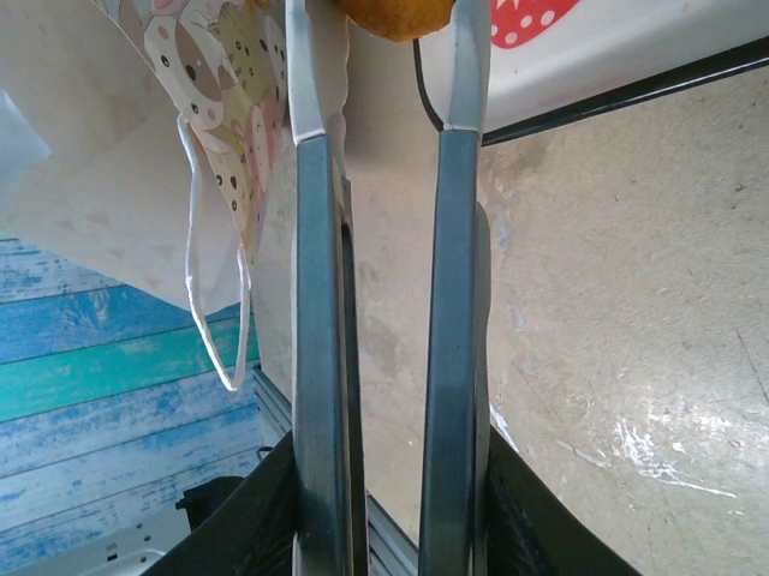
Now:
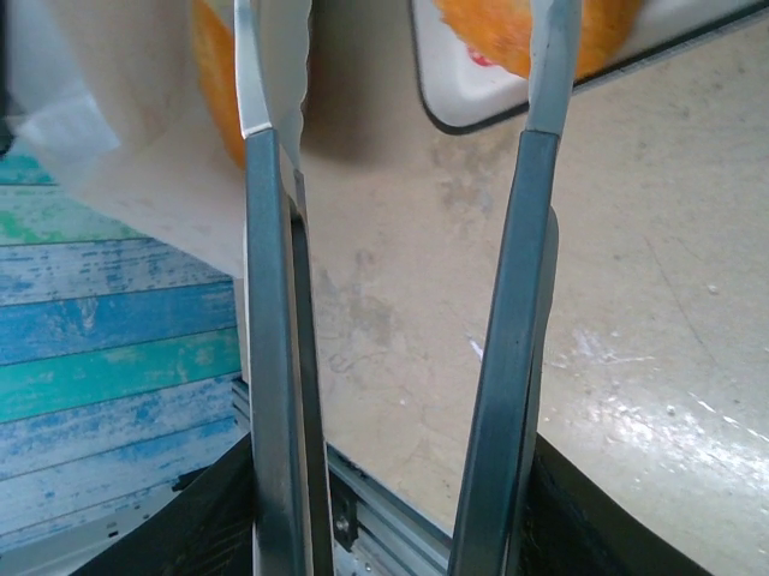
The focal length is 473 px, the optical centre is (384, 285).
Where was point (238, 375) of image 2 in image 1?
[258, 362]
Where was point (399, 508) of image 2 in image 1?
[410, 549]
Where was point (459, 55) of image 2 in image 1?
hidden
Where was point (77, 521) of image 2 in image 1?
[106, 507]
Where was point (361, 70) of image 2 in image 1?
[356, 44]
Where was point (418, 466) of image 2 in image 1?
hidden
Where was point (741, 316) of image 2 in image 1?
out of view
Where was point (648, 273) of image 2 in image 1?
[734, 378]
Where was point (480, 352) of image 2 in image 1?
[495, 415]
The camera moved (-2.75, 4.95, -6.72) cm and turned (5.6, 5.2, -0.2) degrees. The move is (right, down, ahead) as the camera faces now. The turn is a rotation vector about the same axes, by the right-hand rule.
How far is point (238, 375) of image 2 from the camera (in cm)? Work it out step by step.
Match in image 1: (258, 362)
Lens distortion: small
Without the rotation = (258, 362) rotated by (-5.6, -5.2, 0.2) degrees = (207, 413)
Parallax in y = 413 − 375 = 38 px
Pixels from centre = 413 − 285 = 128 px
Depth = (focal length × move down − pixels from centre × move ahead) / parallax = (473 × 4.95 − 128 × (-6.72)) / 38 = (2341.35 − (-860.16)) / 38 = 3201.51 / 38 = 84.3 cm
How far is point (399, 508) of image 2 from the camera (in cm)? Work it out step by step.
Match in image 1: (410, 549)
Lens distortion: small
Without the rotation = (410, 549) rotated by (-5.6, -5.2, 0.2) degrees = (366, 613)
Parallax in y = 613 − 508 = 105 px
Pixels from centre = 613 − 285 = 328 px
Depth = (focal length × move down − pixels from centre × move ahead) / parallax = (473 × 4.95 − 328 × (-6.72)) / 105 = (2341.35 − (-2204.16)) / 105 = 4545.51 / 105 = 43.3 cm
